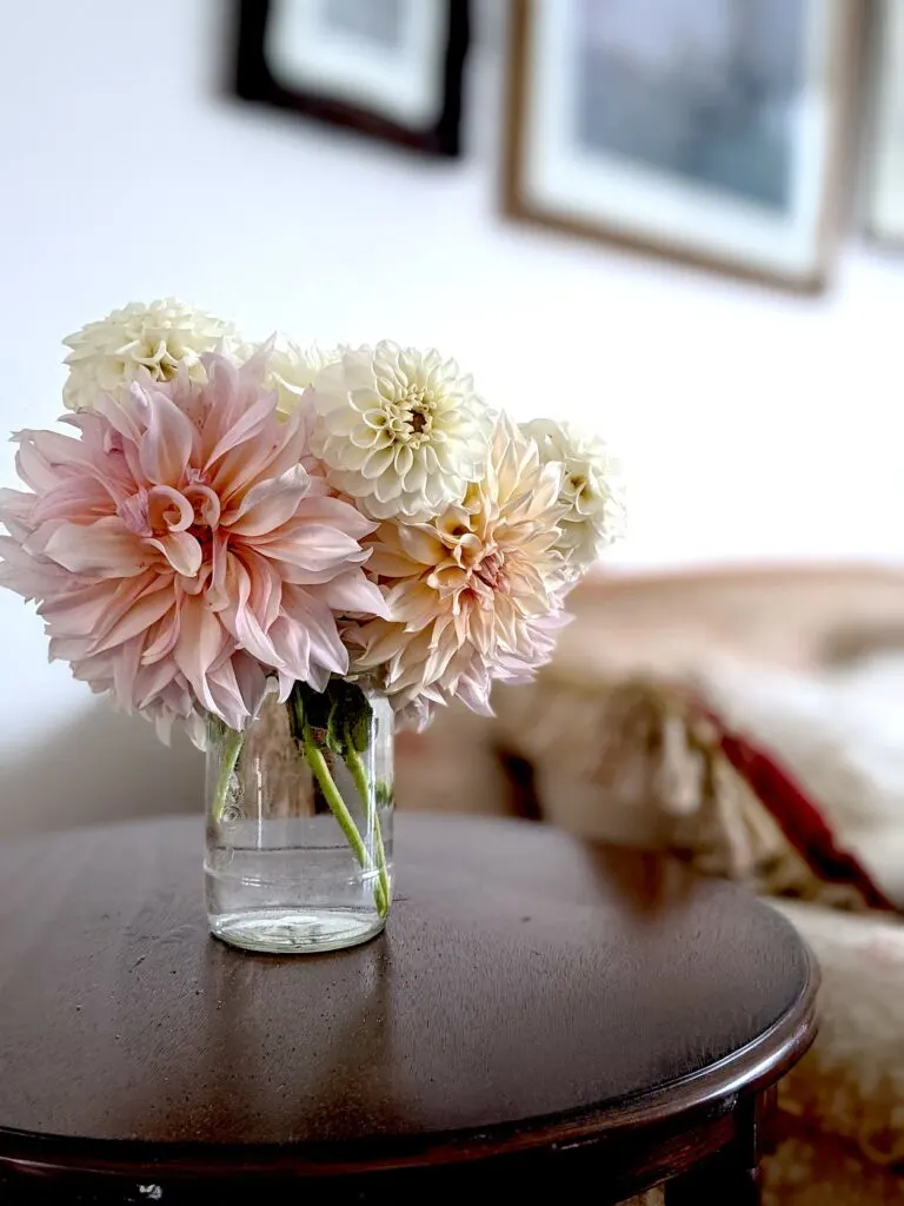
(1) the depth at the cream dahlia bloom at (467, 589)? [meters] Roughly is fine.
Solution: approximately 0.77 meters
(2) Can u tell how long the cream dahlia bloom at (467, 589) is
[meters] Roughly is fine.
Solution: approximately 0.12 meters
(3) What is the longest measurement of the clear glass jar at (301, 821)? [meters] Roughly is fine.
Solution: approximately 0.12 meters
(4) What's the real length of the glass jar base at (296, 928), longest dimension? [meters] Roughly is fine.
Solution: approximately 0.08 meters
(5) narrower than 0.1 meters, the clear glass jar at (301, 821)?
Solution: yes
